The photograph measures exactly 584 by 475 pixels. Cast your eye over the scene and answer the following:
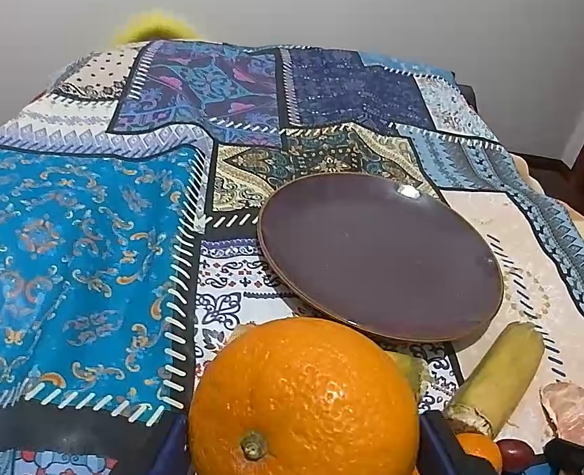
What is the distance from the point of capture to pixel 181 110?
1.372 ft

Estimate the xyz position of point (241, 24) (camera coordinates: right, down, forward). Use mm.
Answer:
(-163, -695, 1222)

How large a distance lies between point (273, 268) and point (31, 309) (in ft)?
0.531

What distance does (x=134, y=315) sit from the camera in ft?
0.805

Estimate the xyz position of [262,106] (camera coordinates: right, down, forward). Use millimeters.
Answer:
(-37, -165, 507)

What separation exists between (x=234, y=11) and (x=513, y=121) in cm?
136.4

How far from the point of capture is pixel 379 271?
305 mm

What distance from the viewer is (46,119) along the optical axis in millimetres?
388

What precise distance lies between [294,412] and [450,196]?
386 millimetres

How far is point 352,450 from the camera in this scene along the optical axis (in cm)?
8.3

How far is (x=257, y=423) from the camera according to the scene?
3.45 inches

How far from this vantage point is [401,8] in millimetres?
1293

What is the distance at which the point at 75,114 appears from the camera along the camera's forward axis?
16.06 inches

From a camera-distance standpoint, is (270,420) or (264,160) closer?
(270,420)

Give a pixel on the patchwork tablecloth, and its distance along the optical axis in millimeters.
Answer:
(46, 252), 256 millimeters

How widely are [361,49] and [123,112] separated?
117.4 centimetres

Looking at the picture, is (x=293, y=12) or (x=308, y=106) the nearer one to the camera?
(x=308, y=106)

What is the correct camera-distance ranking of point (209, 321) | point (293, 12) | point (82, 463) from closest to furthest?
point (82, 463), point (209, 321), point (293, 12)
